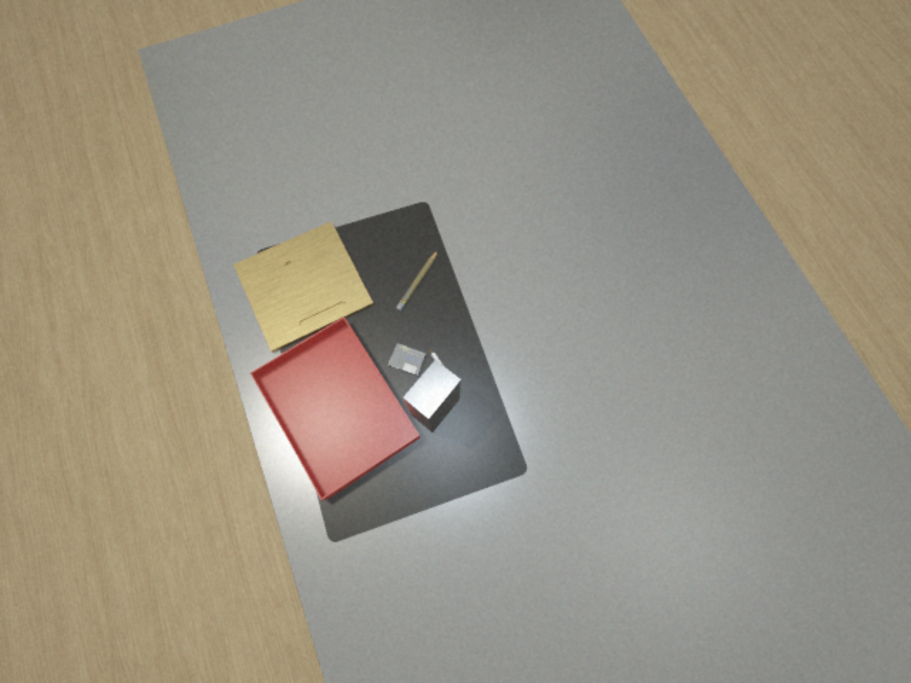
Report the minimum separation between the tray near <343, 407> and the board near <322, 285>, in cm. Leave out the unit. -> 1
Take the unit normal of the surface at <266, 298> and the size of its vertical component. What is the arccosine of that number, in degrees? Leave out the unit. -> 0
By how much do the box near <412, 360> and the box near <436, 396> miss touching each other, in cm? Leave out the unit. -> 4
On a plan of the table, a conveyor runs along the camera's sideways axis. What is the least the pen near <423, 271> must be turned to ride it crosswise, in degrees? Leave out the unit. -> 29
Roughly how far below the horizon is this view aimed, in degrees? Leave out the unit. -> 73
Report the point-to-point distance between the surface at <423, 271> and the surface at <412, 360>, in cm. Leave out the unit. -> 18
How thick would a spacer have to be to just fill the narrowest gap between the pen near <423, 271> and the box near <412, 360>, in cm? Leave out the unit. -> 6
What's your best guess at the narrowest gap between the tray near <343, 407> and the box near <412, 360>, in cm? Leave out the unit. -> 2
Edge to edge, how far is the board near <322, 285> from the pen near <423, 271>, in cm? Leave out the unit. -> 4
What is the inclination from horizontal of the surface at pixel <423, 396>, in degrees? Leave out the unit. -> 0
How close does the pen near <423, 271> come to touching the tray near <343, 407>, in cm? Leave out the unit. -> 9
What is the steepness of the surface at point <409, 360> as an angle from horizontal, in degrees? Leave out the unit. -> 0
